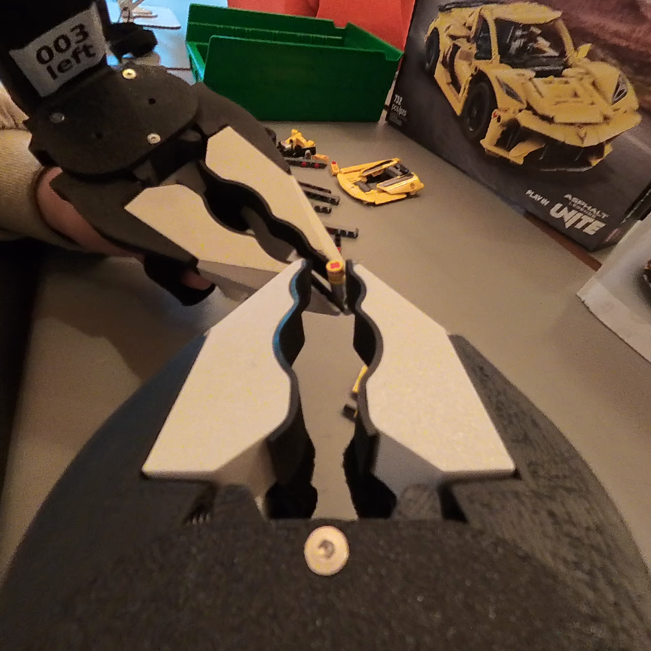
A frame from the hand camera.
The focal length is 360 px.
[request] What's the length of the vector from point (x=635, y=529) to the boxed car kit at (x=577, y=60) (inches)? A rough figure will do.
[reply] 16
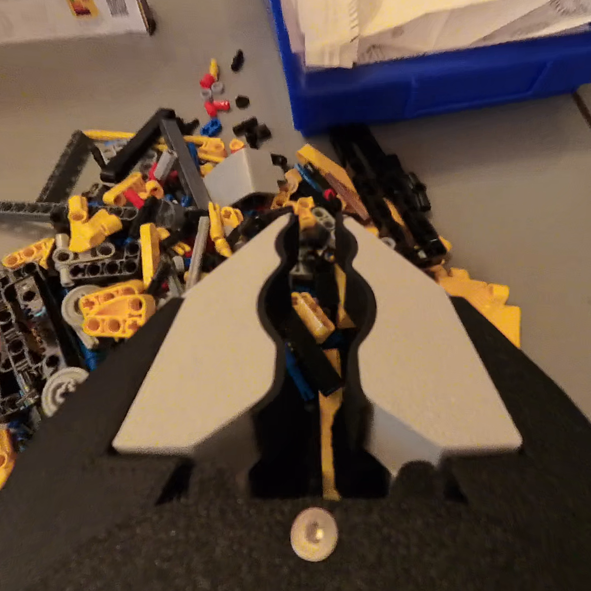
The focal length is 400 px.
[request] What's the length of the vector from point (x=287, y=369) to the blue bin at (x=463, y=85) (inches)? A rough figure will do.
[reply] 7
